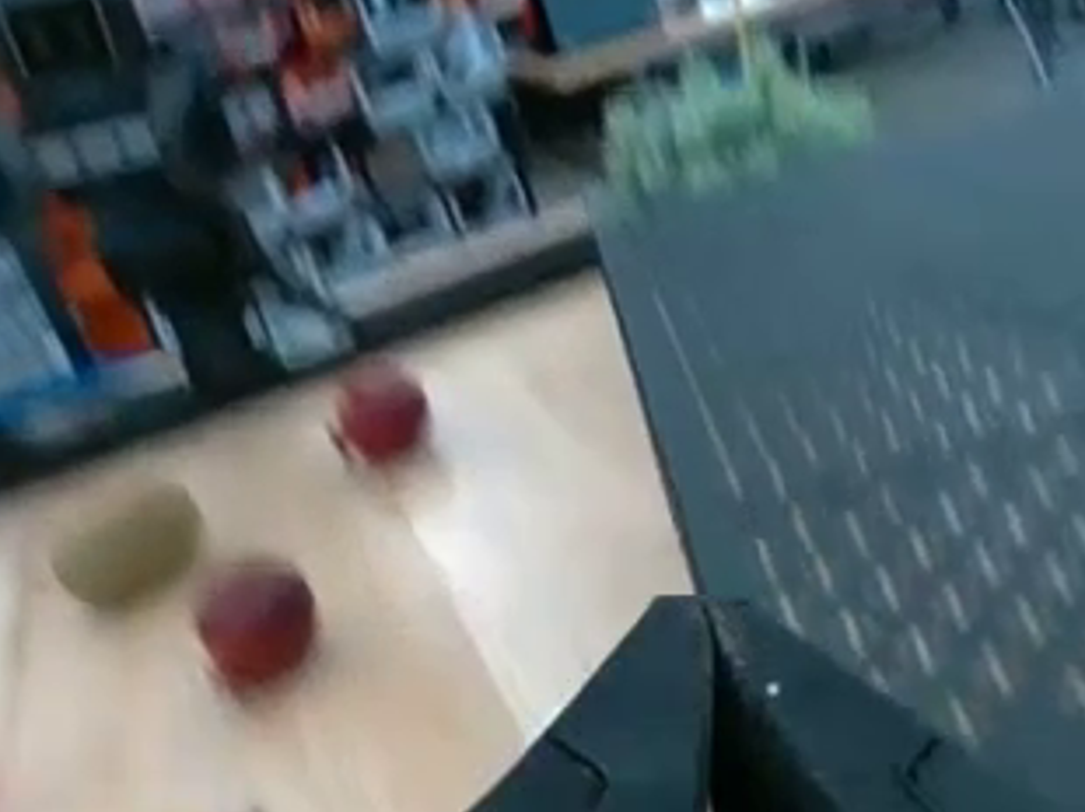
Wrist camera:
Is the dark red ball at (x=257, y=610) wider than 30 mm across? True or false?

true

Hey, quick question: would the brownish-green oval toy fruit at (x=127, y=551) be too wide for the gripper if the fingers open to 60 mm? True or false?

false

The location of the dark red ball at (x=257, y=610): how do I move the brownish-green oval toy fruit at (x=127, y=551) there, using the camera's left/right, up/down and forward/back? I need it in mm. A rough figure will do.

right 89 mm / down 14 mm / back 93 mm

